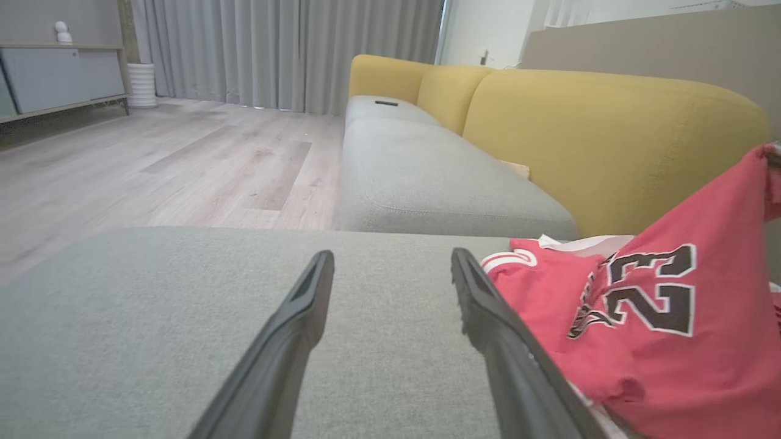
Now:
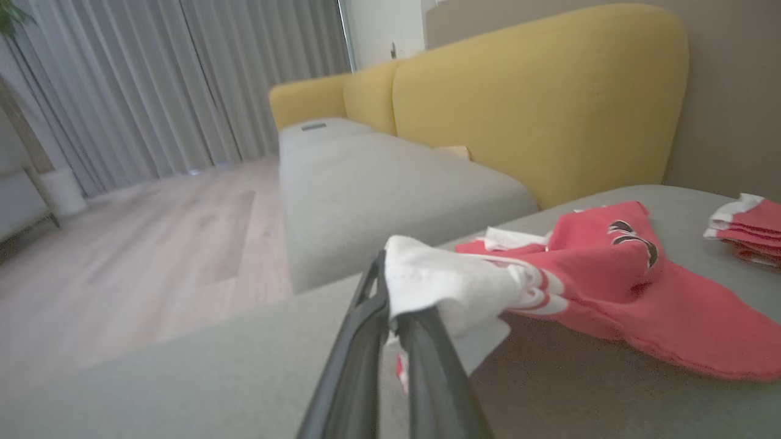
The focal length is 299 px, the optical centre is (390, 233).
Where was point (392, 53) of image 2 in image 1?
[481, 60]
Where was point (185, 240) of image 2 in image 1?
[239, 164]
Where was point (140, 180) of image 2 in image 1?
[208, 97]
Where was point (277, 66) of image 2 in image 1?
[367, 35]
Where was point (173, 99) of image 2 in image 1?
[263, 34]
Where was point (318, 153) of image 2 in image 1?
[390, 127]
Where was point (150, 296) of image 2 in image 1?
[200, 200]
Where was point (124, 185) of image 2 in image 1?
[192, 97]
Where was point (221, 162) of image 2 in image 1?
[285, 107]
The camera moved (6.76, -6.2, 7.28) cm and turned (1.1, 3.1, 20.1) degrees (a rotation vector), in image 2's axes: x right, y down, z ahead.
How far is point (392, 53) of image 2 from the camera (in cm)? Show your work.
Match in image 1: (481, 60)
Lens distortion: small
Without the rotation = (481, 60) rotated by (-1.1, -3.1, -20.1) degrees = (401, 52)
Disparity in x = 401 - 392 = 9 px, too small to triangulate
Depth by eye ≈ 214.1 cm
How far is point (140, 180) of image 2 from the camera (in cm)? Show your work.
Match in image 1: (208, 97)
Lens distortion: too large to triangulate
Depth by eye ≈ 306.3 cm
